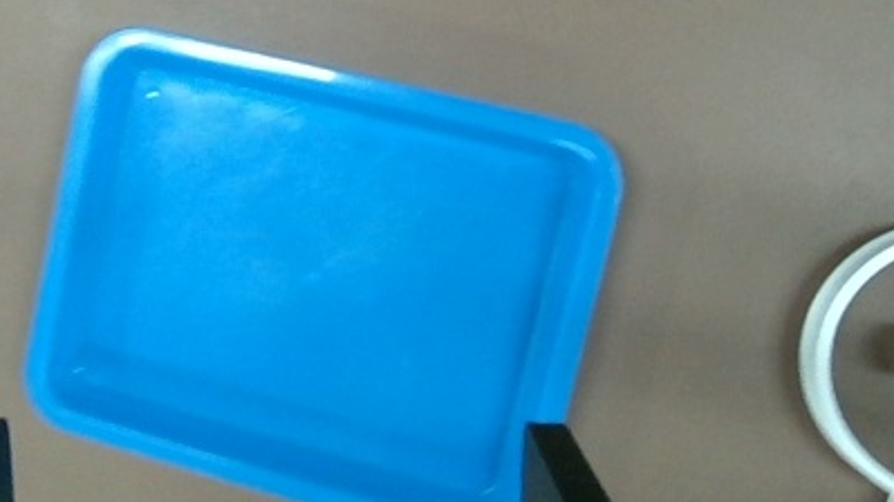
Advance the TCP 24 inches along its approach direction: would it remain short of the blue tray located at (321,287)? Answer yes or no. No.
Where does the blue tray sit, left or right, with respect to the gripper? right
